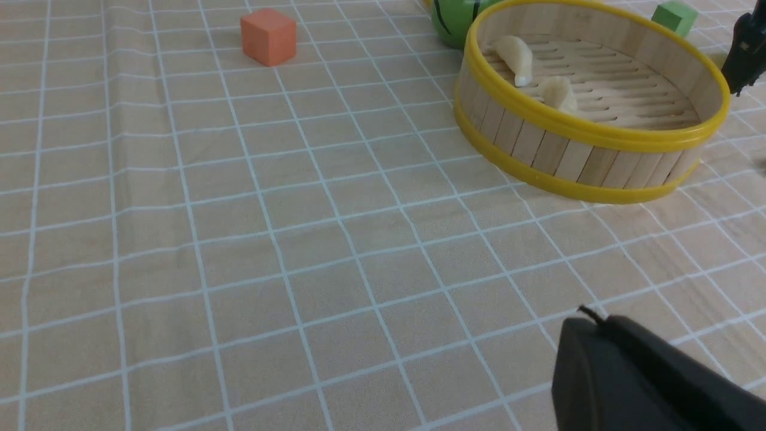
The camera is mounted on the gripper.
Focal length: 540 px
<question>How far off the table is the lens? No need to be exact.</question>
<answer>0.28 m</answer>
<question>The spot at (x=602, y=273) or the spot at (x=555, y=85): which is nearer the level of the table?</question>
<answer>the spot at (x=602, y=273)</answer>
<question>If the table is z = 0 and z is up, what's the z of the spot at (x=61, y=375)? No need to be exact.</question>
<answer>0.00 m</answer>
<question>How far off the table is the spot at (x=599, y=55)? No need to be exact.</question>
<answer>0.03 m</answer>
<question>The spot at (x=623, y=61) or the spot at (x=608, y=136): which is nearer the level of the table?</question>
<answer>the spot at (x=623, y=61)</answer>
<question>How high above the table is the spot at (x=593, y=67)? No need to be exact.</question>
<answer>0.03 m</answer>
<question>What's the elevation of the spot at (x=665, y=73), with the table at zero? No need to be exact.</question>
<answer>0.03 m</answer>
